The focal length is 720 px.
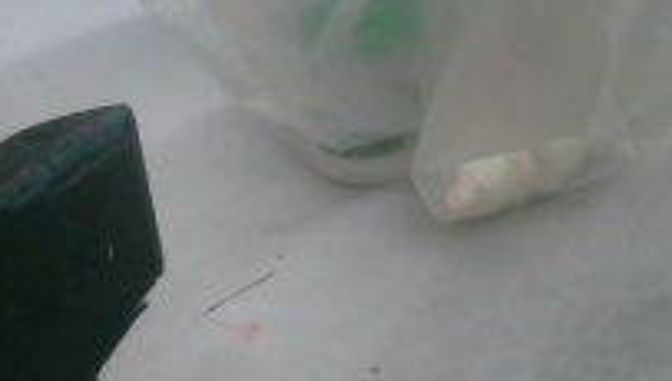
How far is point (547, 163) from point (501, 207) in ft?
0.07

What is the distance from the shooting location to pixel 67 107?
10.83 inches

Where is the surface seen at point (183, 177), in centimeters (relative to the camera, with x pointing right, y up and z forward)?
(-4.7, 0.4, 24.5)

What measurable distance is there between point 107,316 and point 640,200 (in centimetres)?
18.7

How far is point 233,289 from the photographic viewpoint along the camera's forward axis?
212 mm

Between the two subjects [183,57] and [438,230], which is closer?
[438,230]

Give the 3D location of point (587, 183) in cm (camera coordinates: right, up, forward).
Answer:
(8.4, 0.2, 22.9)

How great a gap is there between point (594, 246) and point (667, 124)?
0.217 feet

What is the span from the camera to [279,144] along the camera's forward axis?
251 mm

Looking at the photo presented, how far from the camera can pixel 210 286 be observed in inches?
8.44

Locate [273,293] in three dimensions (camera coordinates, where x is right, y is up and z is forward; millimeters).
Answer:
(-17, -29, 211)

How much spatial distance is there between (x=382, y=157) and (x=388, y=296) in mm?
49

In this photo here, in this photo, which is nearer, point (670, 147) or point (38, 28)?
point (670, 147)

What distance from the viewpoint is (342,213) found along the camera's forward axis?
229 mm

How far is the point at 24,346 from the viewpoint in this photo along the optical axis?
0.234 ft

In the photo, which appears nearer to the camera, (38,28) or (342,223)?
(342,223)

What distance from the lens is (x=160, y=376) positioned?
0.20 m

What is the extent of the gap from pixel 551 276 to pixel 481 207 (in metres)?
0.03

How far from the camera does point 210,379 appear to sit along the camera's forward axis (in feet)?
0.64

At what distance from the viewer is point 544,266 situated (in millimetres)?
208

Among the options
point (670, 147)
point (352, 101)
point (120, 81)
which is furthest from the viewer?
point (120, 81)

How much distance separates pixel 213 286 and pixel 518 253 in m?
0.09

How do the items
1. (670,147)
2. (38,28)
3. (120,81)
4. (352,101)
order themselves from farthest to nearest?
(38,28)
(120,81)
(670,147)
(352,101)
